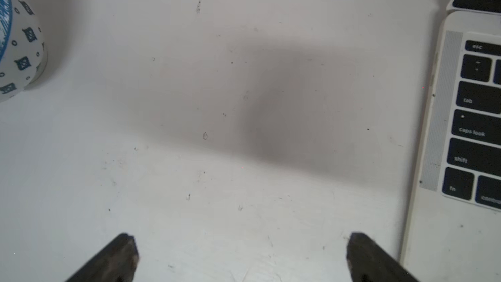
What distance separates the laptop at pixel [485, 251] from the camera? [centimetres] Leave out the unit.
14.5

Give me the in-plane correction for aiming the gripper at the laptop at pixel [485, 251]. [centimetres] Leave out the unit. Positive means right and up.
(+15.5, -5.0)

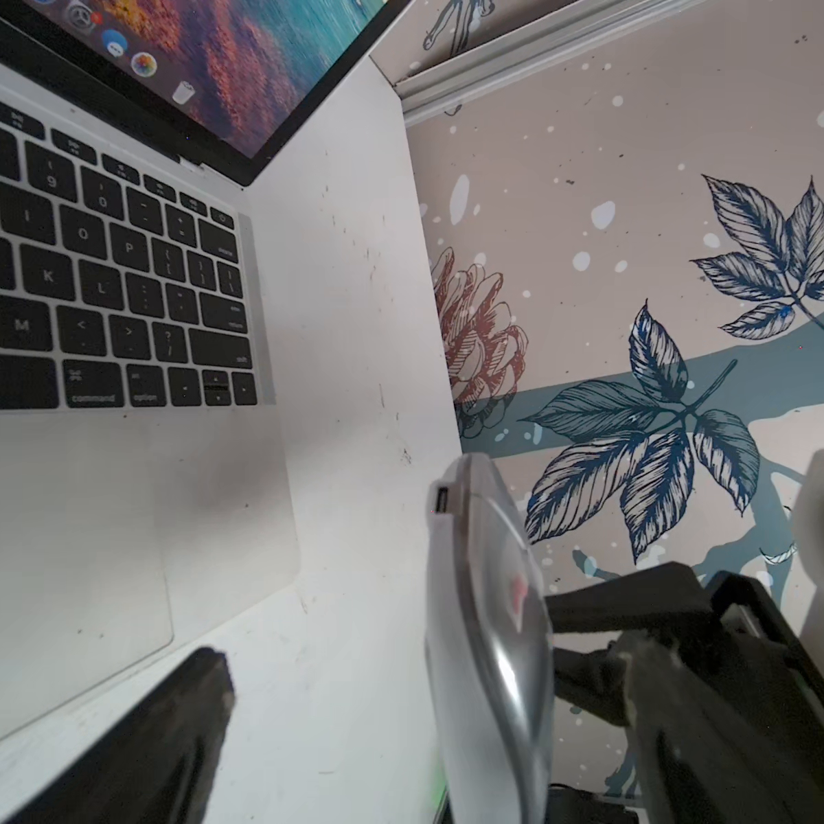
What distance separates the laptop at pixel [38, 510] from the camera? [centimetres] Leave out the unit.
15.4

